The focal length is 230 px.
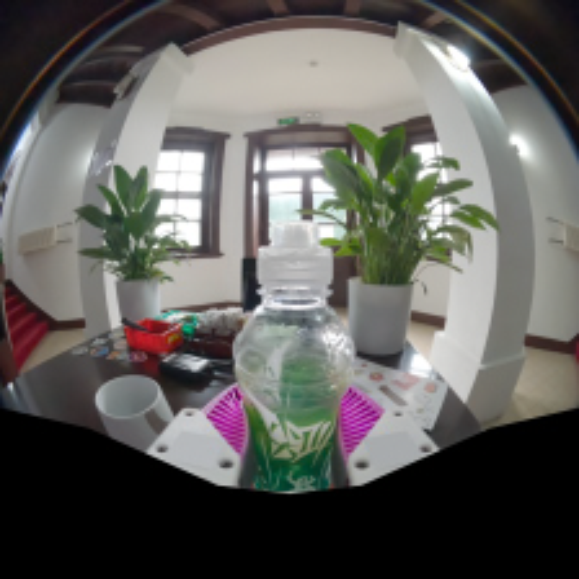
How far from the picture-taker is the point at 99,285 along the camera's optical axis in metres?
1.004

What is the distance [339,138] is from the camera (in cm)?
297.4

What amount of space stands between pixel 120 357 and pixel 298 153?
377.7 centimetres

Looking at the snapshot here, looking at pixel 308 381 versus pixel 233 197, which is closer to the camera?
pixel 308 381

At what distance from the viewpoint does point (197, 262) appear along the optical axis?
3144mm

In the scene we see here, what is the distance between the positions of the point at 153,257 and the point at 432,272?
10.506 feet

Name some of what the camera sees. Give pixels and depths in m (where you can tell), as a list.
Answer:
- dark table (78, 394)
- clear plastic bottle (293, 363)
- white cup (133, 407): 0.188 m

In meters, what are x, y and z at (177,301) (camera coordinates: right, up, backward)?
(-1.656, -0.187, -2.992)

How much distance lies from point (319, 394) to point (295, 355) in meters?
0.019

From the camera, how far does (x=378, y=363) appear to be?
429 mm

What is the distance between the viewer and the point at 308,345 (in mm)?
83

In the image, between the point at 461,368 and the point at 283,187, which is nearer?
the point at 461,368

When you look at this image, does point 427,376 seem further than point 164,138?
No

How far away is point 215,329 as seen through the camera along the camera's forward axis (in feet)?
1.643

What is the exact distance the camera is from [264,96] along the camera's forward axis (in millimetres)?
2360

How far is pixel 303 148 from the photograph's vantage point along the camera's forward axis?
324.0 centimetres

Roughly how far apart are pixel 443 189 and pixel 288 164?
3.456 m

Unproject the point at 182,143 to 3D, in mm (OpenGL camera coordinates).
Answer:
(-1705, 2271, -2678)
